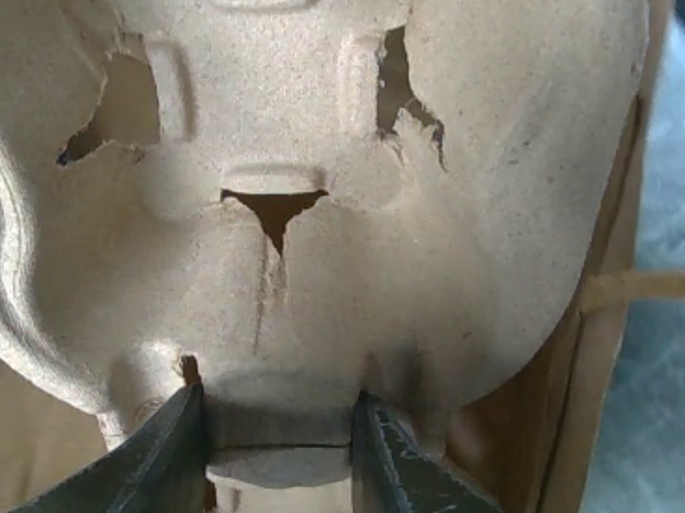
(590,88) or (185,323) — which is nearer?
(590,88)

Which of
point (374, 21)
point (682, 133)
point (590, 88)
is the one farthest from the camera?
point (682, 133)

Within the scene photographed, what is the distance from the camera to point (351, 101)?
0.440 feet

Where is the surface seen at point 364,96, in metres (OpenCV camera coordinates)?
(0.004, -0.028, 0.134)

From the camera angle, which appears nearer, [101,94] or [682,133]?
[101,94]

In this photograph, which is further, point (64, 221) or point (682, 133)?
point (682, 133)

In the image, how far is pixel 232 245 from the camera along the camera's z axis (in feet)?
0.457

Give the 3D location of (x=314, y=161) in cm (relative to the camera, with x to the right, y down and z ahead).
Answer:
(-0.5, -1.8, 13.9)

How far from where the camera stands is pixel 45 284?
0.122 m

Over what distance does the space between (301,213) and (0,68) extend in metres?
0.058

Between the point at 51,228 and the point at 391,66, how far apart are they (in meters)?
0.066

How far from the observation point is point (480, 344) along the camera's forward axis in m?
0.134

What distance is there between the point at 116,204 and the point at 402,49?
59 mm

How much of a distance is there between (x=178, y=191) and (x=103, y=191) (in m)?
0.014

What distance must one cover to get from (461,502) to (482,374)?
0.161 ft

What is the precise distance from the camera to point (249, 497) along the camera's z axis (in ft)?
0.506

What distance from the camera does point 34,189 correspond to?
0.114 metres

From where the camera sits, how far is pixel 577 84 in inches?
4.12

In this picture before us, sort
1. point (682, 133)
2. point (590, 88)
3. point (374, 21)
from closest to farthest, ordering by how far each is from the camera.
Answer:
point (590, 88) < point (374, 21) < point (682, 133)

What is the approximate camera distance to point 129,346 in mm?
133

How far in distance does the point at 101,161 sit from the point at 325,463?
0.072 metres

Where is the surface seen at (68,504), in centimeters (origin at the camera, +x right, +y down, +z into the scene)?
(-3.3, 3.0, 8.5)

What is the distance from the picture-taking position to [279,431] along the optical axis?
0.464ft
